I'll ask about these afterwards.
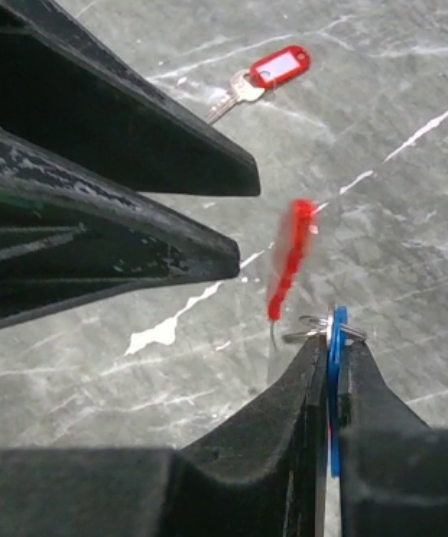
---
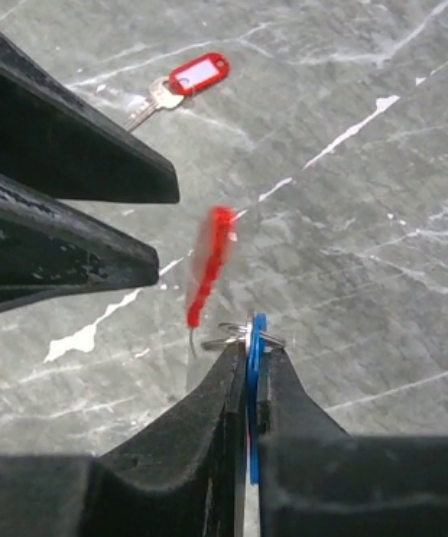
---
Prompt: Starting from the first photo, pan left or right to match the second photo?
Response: Right.

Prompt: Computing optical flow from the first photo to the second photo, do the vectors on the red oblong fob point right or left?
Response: Left.

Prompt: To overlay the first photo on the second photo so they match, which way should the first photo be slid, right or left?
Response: Left.

